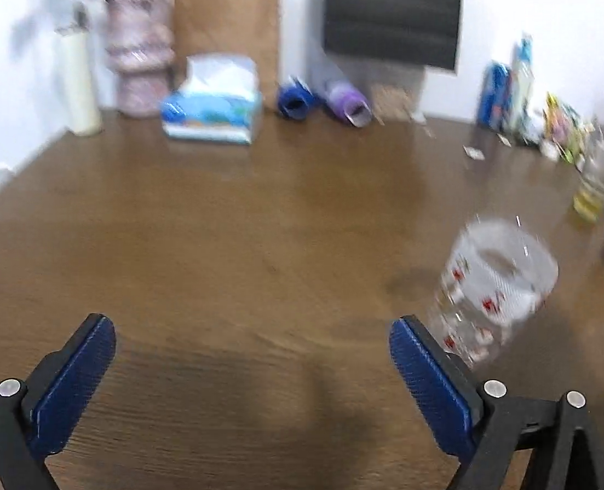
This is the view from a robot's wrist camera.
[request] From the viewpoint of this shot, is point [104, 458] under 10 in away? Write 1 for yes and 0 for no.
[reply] 1
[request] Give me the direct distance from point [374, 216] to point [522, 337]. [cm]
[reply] 20.0 cm
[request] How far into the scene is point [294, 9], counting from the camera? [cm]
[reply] 56.2 cm
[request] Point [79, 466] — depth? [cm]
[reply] 13.0 cm
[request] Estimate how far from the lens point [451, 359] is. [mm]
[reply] 88 mm
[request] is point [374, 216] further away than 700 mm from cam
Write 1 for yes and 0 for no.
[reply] 0
